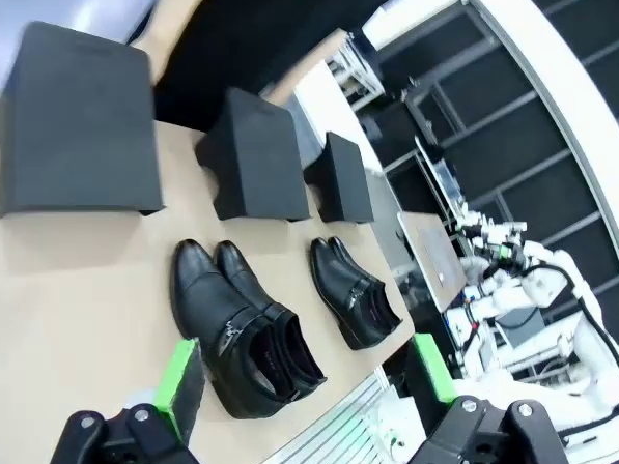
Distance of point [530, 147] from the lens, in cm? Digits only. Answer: 417.0
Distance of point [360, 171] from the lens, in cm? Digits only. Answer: 112.4
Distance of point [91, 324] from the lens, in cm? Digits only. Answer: 37.6
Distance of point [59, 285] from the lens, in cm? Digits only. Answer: 36.3
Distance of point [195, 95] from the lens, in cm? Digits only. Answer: 70.8
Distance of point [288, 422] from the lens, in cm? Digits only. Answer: 55.5
